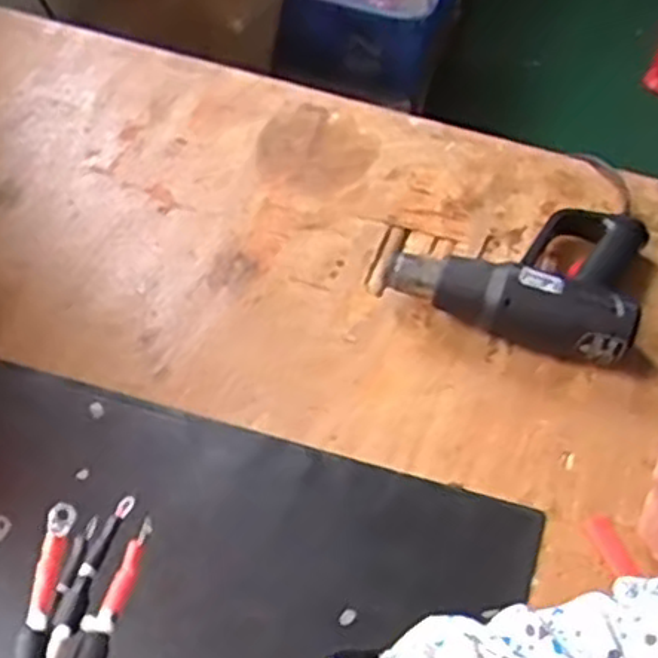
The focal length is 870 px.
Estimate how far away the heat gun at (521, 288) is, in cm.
83.7
